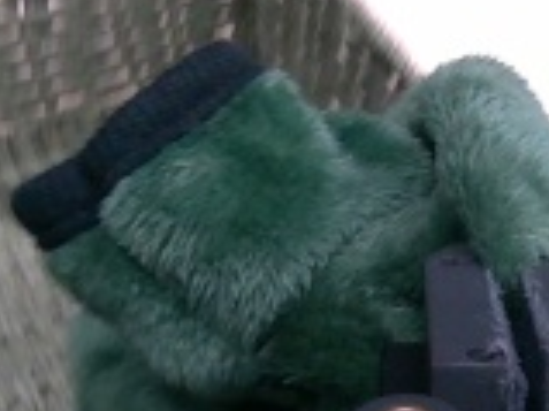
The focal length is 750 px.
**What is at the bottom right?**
It is a dark gripper finger.

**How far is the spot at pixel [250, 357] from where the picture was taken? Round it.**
The depth is 12 cm.

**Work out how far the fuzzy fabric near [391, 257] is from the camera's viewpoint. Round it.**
Its depth is about 12 cm.

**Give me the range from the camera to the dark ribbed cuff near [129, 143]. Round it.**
Roughly 13 cm from the viewpoint.

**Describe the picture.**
A fuzzy green piece of fabric with a dark ribbed cuff lies against a woven, wicker-like surface, with a dark gripper at the lower right.

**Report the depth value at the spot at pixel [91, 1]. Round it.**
The camera is 32 cm from the spot at pixel [91, 1].

